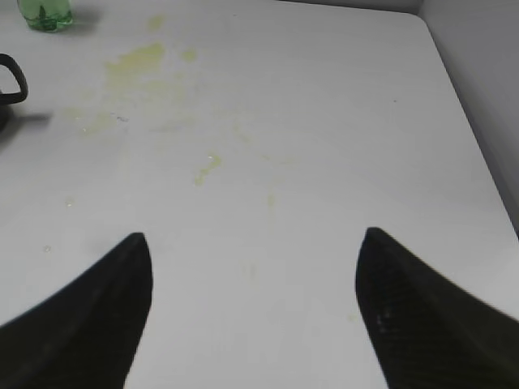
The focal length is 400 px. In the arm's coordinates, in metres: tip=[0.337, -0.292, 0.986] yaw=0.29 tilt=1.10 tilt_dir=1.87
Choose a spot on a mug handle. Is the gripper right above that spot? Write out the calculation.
Mug handle: pixel (6, 97)
Where the gripper would land: below the picture
Offset right in the picture ≈ -0.243 m
Offset up in the picture ≈ 0.255 m
Picture right, in the arm's axes = (cos(yaw), sin(yaw)) = (cos(0.29), sin(0.29)) = (0.958, 0.286)
Picture up, in the arm's axes = (-sin(yaw), cos(yaw)) = (-0.286, 0.958)
Move = offset right × picture right + offset up × picture up = -0.243 × (0.958, 0.286) + 0.255 × (-0.286, 0.958) = (-0.306, 0.175) m
Target = tip + move = (0.337, -0.292) + (-0.306, 0.175) = (0.031, -0.117) m
Length of the move = √((-0.306)² + 0.175²) = 0.353 m
Lined up (within 0.02 m)? 0.353 ≥ 0.02, so no
